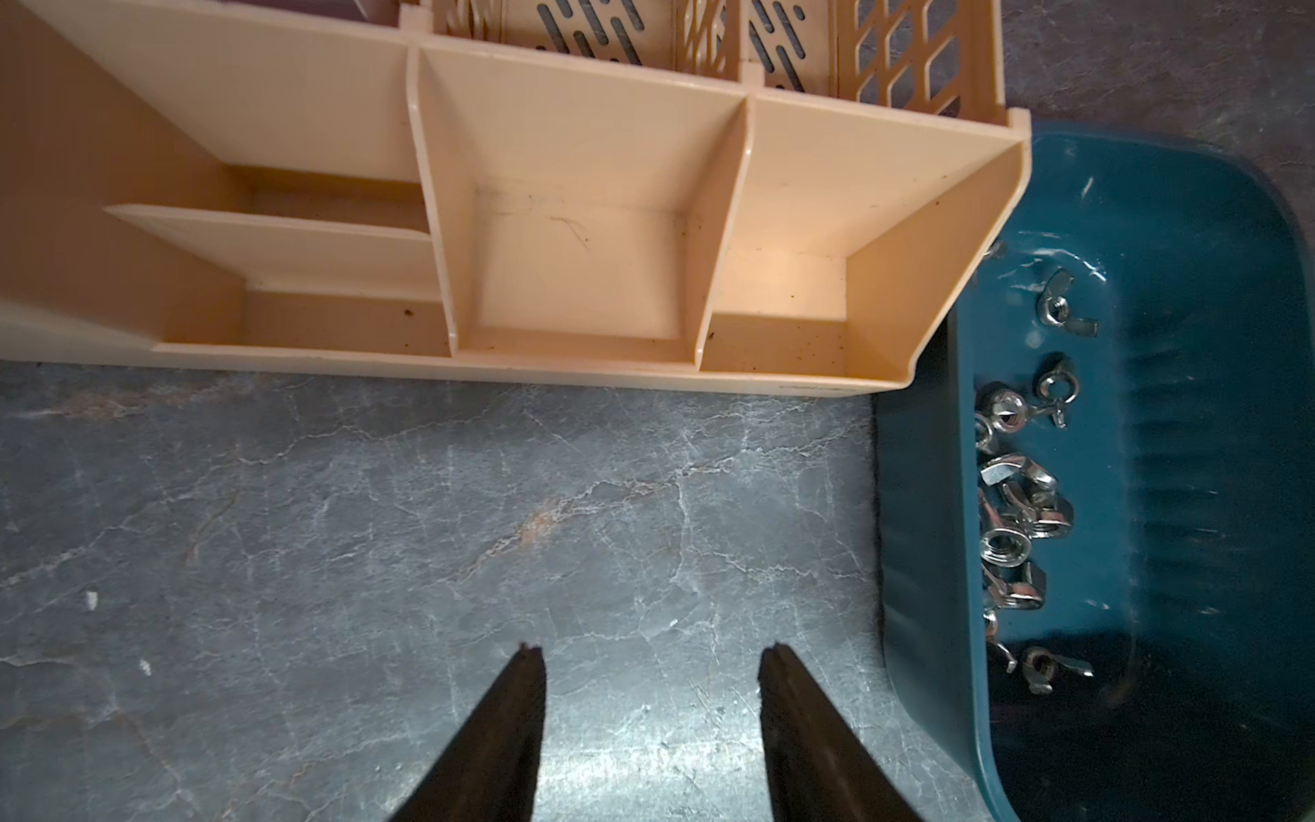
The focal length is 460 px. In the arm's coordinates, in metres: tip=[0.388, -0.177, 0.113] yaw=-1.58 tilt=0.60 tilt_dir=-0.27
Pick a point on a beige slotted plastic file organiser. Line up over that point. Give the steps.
Beige slotted plastic file organiser: pixel (326, 169)
Where the gripper would land: (610, 560)
Offset right in the image ≈ -0.099 m
Offset up in the image ≈ 0.132 m
Image right, in the arm's axes = (cos(yaw), sin(yaw)) = (cos(-1.58), sin(-1.58)) = (-0.009, -1.000)
Image up, in the arm's axes = (-sin(yaw), cos(yaw)) = (1.000, -0.009)
Move = offset right × image right + offset up × image up = -0.099 × (-0.009, -1.000) + 0.132 × (1.000, -0.009) = (0.133, 0.098) m
Goal = tip + move = (0.388, -0.177) + (0.133, 0.098) = (0.521, -0.079) m
Length of the move = √(0.133² + 0.098²) = 0.165 m
Lined up to begin with (within 0.02 m)? 0.165 ≥ 0.02, so no
